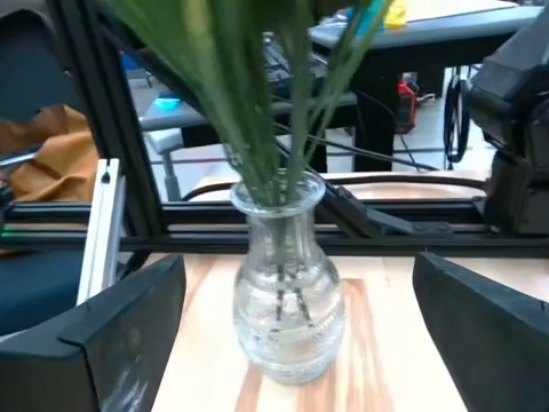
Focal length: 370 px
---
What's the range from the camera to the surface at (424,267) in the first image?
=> Approx. 0.100 m
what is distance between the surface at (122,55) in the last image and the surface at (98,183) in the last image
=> Approx. 0.117 m
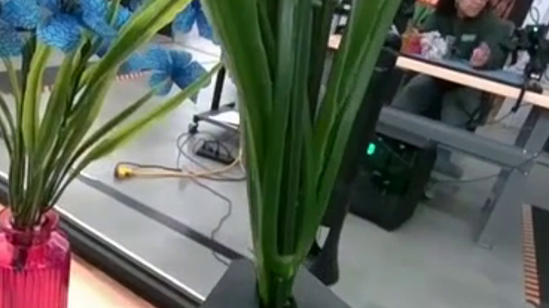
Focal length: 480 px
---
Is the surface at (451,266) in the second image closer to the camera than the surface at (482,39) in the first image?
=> No
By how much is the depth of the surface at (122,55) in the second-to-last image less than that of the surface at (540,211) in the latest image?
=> 3.302 m
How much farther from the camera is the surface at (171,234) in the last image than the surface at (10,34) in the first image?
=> 1.429 m
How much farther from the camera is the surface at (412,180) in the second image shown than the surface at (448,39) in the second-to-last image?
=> 2.266 m
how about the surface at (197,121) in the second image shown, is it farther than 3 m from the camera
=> Yes
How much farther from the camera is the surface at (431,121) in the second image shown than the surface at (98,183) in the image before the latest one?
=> 2.581 m
